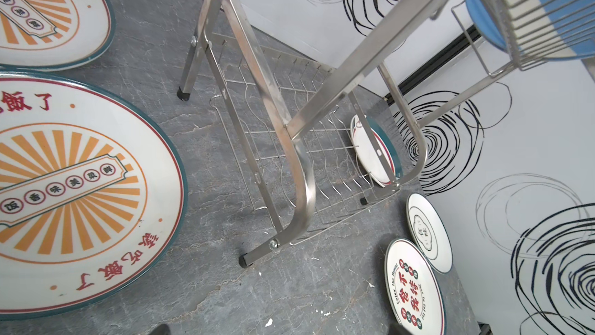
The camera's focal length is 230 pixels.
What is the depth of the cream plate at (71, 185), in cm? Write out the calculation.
True size ≈ 19.6 cm
Edges: (69, 80), (69, 309)
Apparent size = 309 - 80 = 229 px
Distance from the camera = focal length · true size / apparent size = 230 · 19.6 / 229 = 19.7 cm
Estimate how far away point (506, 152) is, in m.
0.621
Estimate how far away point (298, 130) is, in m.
0.171
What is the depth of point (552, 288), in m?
0.553
